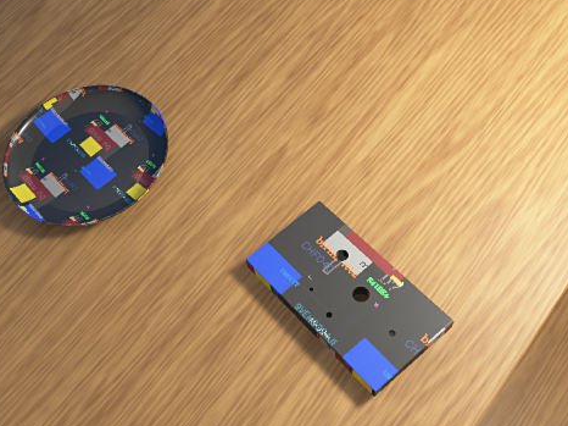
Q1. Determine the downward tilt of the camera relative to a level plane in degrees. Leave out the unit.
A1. 58

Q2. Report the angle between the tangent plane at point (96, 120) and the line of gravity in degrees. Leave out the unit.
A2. 90

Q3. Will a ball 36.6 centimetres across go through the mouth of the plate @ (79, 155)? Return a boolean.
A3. False

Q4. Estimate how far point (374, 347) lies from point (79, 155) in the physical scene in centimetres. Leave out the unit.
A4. 42.6

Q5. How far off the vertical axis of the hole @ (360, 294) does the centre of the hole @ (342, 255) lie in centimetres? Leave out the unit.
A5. 4.8

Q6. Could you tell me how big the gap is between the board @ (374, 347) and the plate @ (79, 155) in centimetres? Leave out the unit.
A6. 14.6

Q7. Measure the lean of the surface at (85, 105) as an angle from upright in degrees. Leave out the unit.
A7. 70

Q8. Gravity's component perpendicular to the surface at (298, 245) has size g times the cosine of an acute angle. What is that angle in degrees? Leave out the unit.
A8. 0

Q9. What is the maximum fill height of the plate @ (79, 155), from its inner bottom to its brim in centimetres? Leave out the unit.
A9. 1.7

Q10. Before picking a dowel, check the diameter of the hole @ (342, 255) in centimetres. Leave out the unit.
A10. 1.3

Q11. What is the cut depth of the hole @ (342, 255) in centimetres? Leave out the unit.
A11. 1.4

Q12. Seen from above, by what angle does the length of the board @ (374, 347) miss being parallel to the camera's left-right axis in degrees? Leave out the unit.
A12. 49

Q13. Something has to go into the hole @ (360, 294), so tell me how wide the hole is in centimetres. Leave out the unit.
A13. 1.7

